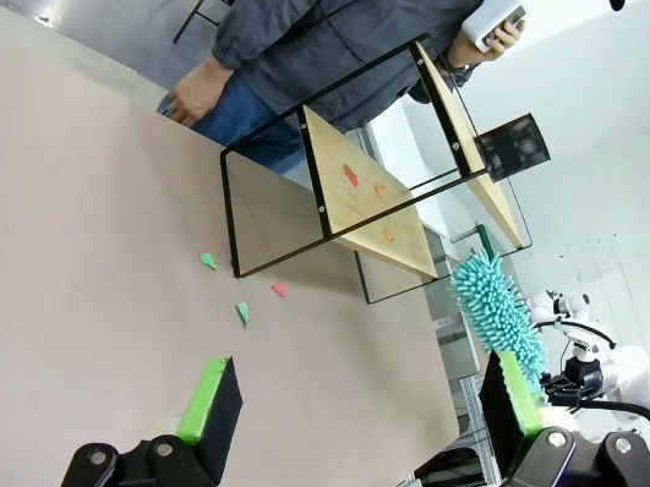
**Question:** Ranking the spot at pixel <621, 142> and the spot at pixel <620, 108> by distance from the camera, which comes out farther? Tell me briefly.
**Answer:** The spot at pixel <621, 142>, by depth.

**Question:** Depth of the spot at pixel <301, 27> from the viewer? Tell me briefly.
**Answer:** Depth: 70cm.

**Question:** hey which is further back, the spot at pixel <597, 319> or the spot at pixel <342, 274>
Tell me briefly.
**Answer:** The spot at pixel <597, 319> is farther.

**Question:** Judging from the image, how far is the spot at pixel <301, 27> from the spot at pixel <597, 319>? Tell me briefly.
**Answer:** Estimated: 323cm.

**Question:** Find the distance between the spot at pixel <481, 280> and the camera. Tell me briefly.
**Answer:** It's about 71cm away.

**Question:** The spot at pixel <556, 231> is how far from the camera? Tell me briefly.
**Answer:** The camera is 327cm from the spot at pixel <556, 231>.

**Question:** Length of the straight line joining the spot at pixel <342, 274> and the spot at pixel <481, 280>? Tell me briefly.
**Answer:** roughly 28cm

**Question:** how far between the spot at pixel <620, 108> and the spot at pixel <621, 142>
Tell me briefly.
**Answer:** Roughly 54cm in a straight line.

